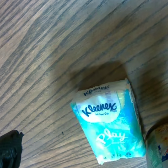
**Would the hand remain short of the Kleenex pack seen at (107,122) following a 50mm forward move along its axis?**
no

